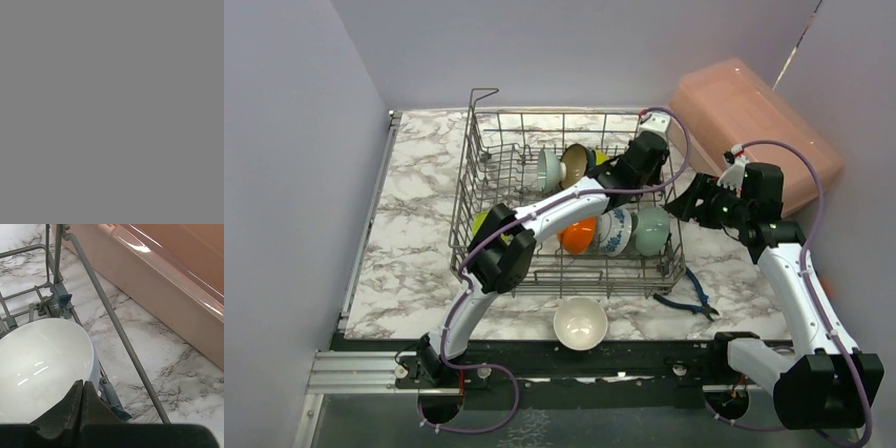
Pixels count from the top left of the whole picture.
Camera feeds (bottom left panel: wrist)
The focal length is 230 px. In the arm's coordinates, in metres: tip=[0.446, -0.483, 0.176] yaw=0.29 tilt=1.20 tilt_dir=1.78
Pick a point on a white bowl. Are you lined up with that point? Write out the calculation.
White bowl: pixel (29, 368)
Spot straight below the gripper: (65, 407)
Error right in the picture ≈ -0.041 m
Error up in the picture ≈ 0.025 m
Picture right, in the arm's axes = (cos(yaw), sin(yaw)) = (cos(0.29), sin(0.29)) = (0.958, 0.286)
Picture up, in the arm's axes = (-sin(yaw), cos(yaw)) = (-0.286, 0.958)
Move = error right × picture right + error up × picture up = -0.041 × (0.958, 0.286) + 0.025 × (-0.286, 0.958) = (-0.046, 0.012) m
Target = tip + move = (0.446, -0.483) + (-0.046, 0.012) = (0.400, -0.471) m
Distance to move = √((-0.046)² + 0.012²) = 0.048 m
Lined up (within 0.02 m)? 0.048 ≥ 0.02, so no
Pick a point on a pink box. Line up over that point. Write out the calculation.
Pink box: pixel (184, 285)
Spot straight below the gripper: (65, 407)
Error right in the picture ≈ 0.110 m
Error up in the picture ≈ 0.115 m
Picture right, in the arm's axes = (cos(yaw), sin(yaw)) = (cos(0.29), sin(0.29)) = (0.958, 0.286)
Picture up, in the arm's axes = (-sin(yaw), cos(yaw)) = (-0.286, 0.958)
Move = error right × picture right + error up × picture up = 0.110 × (0.958, 0.286) + 0.115 × (-0.286, 0.958) = (0.072, 0.142) m
Target = tip + move = (0.446, -0.483) + (0.072, 0.142) = (0.518, -0.341) m
Distance to move = √(0.072² + 0.142²) = 0.159 m
Lined up to begin with (within 0.02 m)? 0.159 ≥ 0.02, so no
